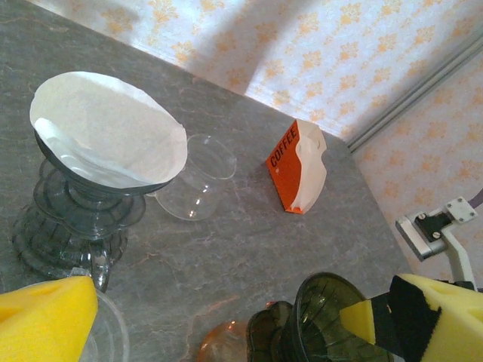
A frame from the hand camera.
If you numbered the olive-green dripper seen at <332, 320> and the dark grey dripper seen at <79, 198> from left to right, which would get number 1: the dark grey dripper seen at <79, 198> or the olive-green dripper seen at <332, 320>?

the dark grey dripper

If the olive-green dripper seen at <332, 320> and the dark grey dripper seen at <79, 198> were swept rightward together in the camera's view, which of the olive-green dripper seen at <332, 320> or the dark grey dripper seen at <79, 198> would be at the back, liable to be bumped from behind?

the dark grey dripper

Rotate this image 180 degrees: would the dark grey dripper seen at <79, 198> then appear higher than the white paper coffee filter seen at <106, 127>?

yes

